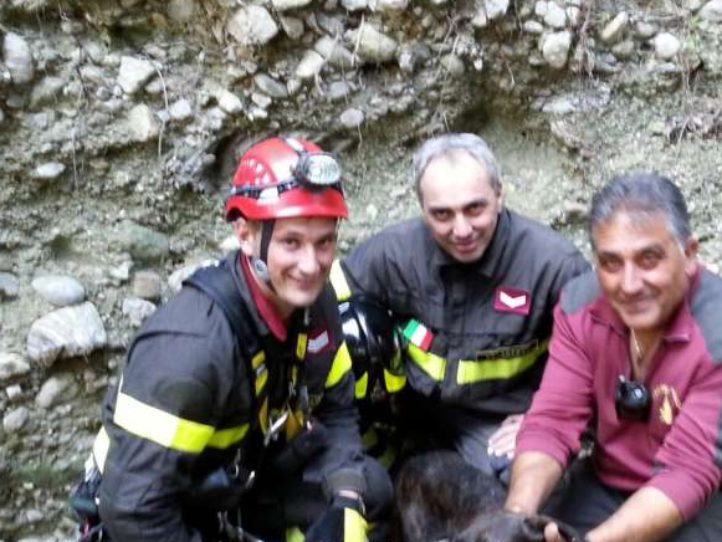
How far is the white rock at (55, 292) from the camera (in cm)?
410.2
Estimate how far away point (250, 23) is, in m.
4.027
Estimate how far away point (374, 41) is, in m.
4.250
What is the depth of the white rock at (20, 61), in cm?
387.1
